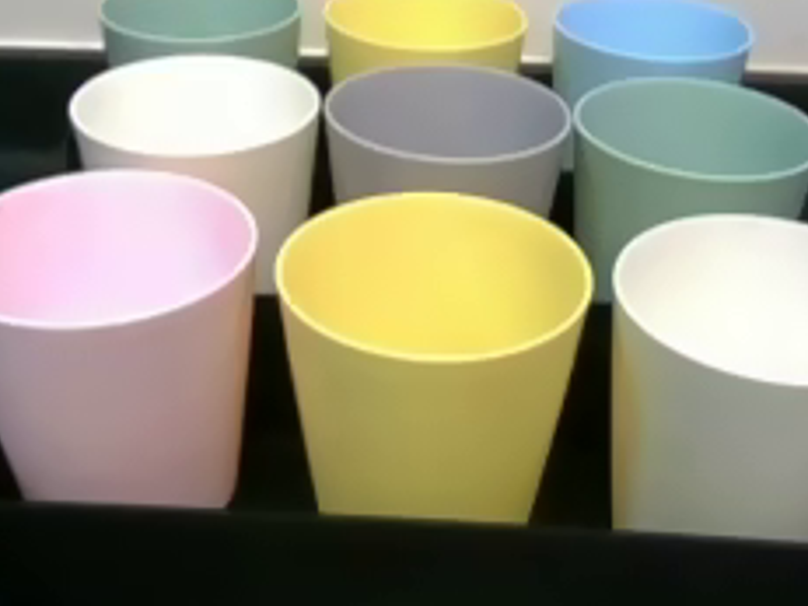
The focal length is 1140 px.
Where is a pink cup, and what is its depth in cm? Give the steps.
Position in the image: (96, 264)
Opposite edges: (84, 497), (97, 172)
Apparent size = √((97 − 84)² + (497 − 172)²) = 325 px
Real size ≈ 8.5 cm
Depth = focal length × real size ÷ apparent size = 1140 × 8.5 ÷ 325 = 29.8 cm
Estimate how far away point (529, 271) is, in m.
0.29
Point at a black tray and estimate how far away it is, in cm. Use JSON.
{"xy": [267, 562], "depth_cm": 27.5}
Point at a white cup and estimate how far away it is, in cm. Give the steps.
Position in the image: (774, 317)
Opposite edges: (760, 538), (781, 223)
Apparent size = √((781 − 760)² + (538 − 223)²) = 316 px
Real size ≈ 8.0 cm
Depth = focal length × real size ÷ apparent size = 1140 × 8.0 ÷ 316 = 28.9 cm
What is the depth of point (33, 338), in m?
0.25
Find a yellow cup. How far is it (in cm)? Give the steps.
Position in the image: (431, 278)
Opposite edges: (433, 194), (433, 516)
Apparent size = 516 − 194 = 322 px
Real size ≈ 8.3 cm
Depth = focal length × real size ÷ apparent size = 1140 × 8.3 ÷ 322 = 29.4 cm
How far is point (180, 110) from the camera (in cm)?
36.1
